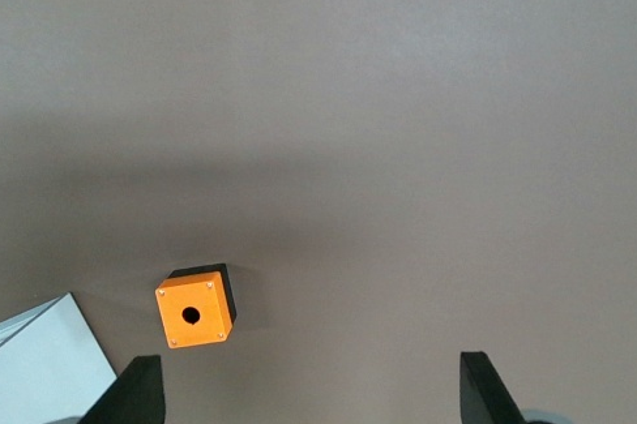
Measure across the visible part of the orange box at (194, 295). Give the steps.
Actual span ≈ 9.4 cm
Edges: (189, 269), (203, 343)
Span in the image = sqrt((203 - 189)^2 + (343 - 269)^2) = 75 px
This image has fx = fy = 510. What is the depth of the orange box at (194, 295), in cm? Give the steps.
Depth = focal length * actual span / span in the image = 510 * 9.4 / 75 = 63.9 cm
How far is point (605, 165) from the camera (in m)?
0.627
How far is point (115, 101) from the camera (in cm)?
61.6
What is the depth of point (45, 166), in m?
0.631
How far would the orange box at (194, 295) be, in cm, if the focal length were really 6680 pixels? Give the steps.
Depth = focal length * actual span / span in the image = 6680 * 9.4 / 75 = 837.2 cm
